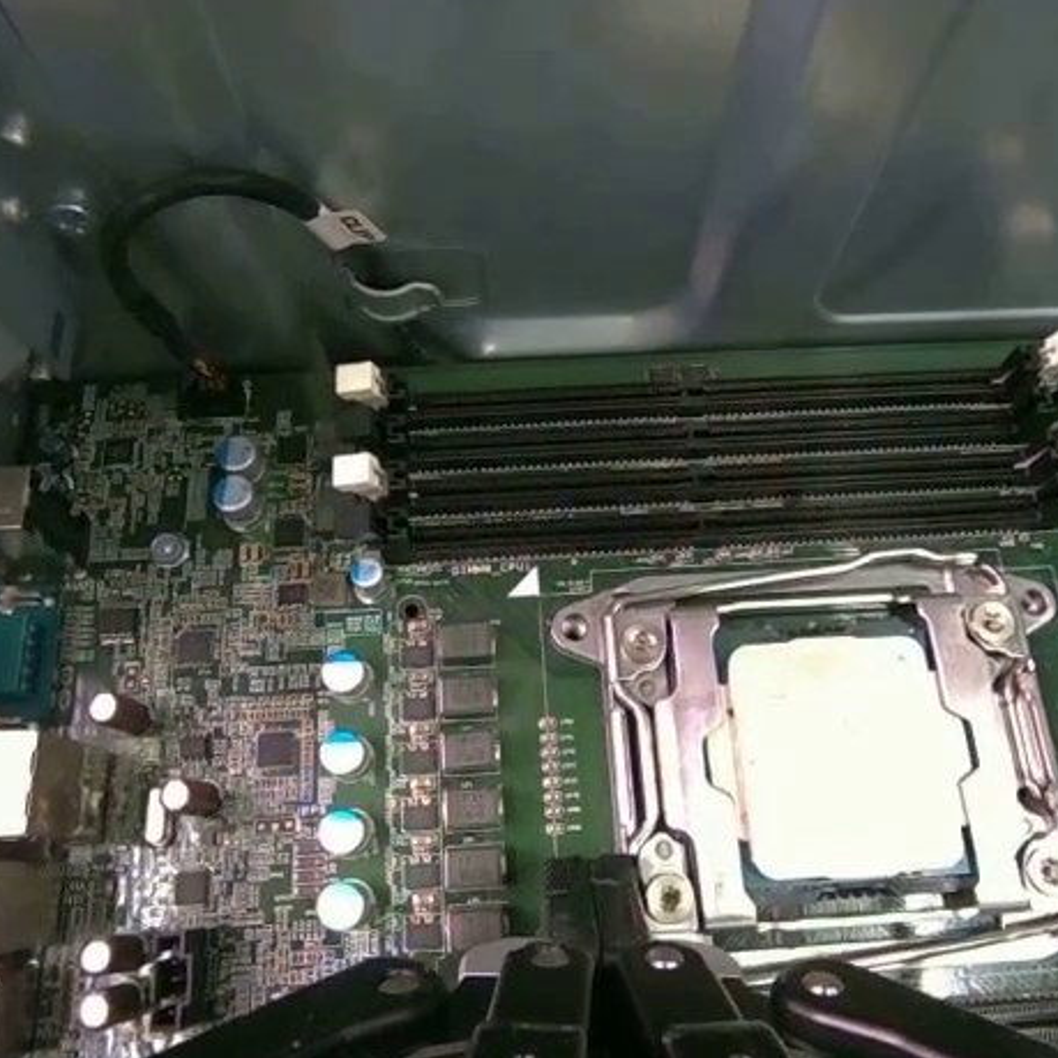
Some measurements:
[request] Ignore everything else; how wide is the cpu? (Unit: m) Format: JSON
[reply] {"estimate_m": 0.044}
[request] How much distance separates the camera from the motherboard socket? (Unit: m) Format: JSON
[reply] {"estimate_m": 0.172}
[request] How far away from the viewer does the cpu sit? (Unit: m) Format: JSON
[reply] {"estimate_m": 0.169}
